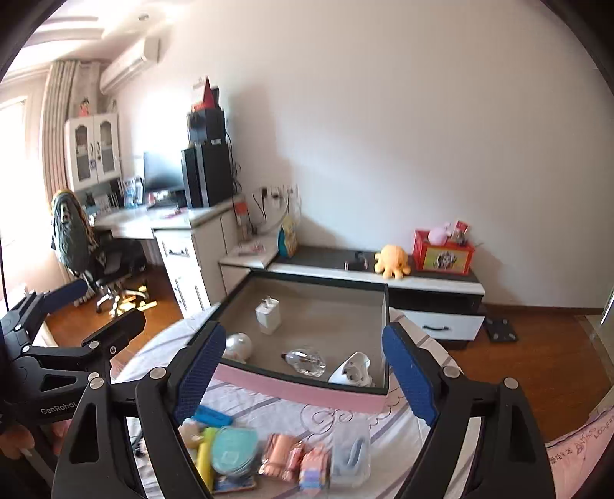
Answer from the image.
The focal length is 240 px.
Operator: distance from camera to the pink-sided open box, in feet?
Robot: 0.9
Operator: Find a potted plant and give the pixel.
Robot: not in view
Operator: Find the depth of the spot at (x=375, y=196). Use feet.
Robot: 4.2
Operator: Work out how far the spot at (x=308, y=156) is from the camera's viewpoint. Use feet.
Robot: 4.2
